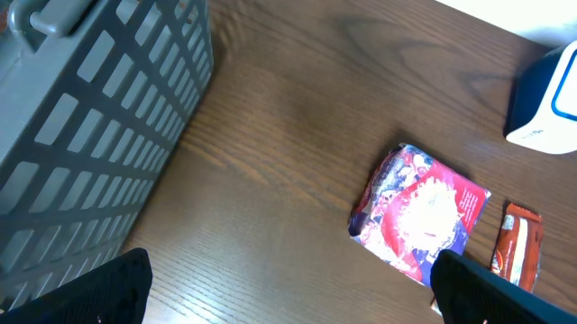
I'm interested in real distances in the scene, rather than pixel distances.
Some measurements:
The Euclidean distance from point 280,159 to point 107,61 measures 243 millimeters.
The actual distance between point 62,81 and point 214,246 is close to 263 millimeters.
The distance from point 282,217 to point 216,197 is 87 millimeters.
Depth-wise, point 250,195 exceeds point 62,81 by 233 millimeters.
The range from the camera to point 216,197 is 371 millimeters.
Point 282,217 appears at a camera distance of 374 millimeters.
